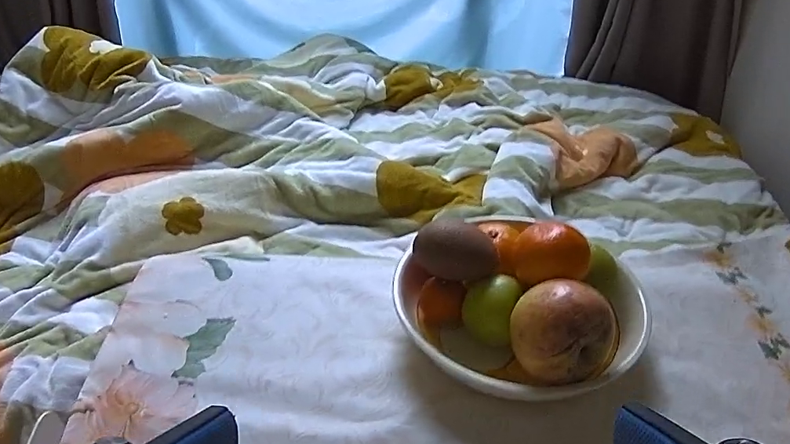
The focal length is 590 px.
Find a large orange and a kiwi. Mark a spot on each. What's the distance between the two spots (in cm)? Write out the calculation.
Large orange: at (548, 248), depth ≈ 40.3 cm
Kiwi: at (448, 248), depth ≈ 40.5 cm
Difference in the image plane ≈ 7.0 cm
Depth difference = 40.5 - 40.3 = 0.2 cm
Total distance = √(difference in the image plane² + depth difference²) = √(7.0² + 0.2²) = 7.0 cm
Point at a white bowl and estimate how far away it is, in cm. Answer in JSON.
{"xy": [627, 293], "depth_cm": 44.5}
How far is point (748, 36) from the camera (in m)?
1.208
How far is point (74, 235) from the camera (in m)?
0.775
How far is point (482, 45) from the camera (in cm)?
155.2
